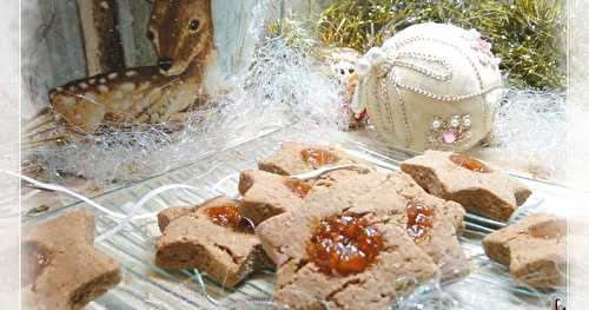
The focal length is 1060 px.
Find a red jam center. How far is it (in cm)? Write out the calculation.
Pixel: (344, 245)
Edges: (306, 250), (382, 239)
Size in pixels = √((382 - 306)² + (250 - 239)²) = 77 px
Physical size ≈ 2.5 cm
Depth = focal length · physical size / size in pixels = 1060 · 2.5 / 77 = 34.4 cm
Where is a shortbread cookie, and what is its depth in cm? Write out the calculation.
Pixel: (468, 183)
Edges: (404, 162), (523, 202)
Size in pixels = √((523 - 404)² + (202 - 162)²) = 126 px
Physical size ≈ 5.1 cm
Depth = focal length · physical size / size in pixels = 1060 · 5.1 / 126 = 42.9 cm
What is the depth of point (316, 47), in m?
0.566
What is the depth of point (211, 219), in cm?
39.6
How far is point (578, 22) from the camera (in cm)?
36.7
